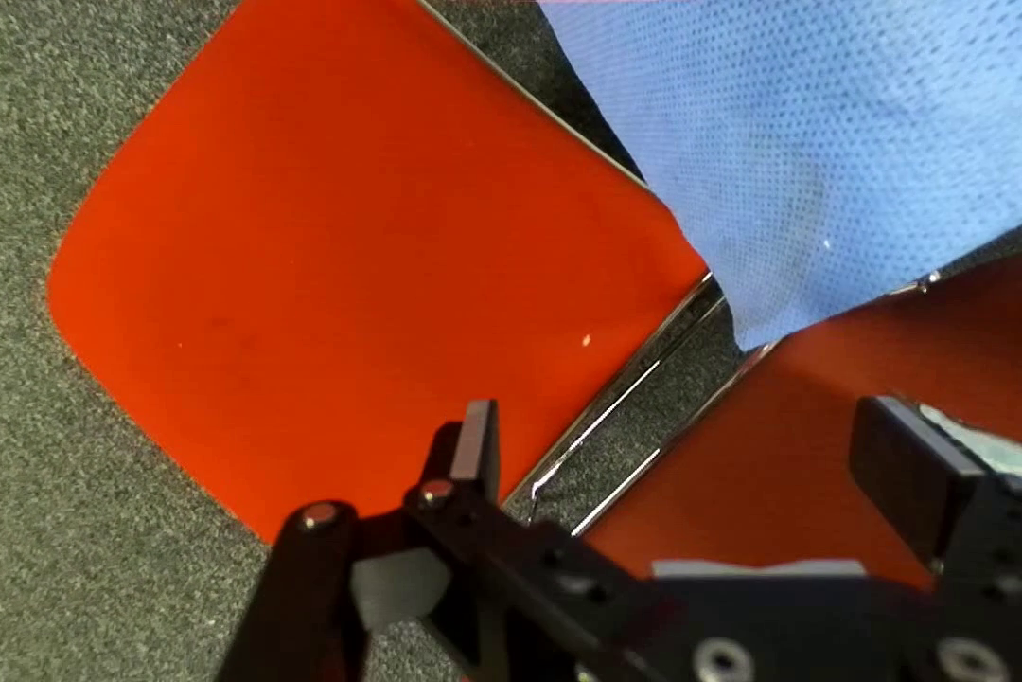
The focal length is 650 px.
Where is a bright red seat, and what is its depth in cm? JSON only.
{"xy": [373, 264], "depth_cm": 51.9}
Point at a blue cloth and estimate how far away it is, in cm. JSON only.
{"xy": [855, 142], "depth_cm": 19.2}
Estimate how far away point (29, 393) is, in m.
1.090
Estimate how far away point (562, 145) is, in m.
0.515
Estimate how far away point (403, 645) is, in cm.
101.5
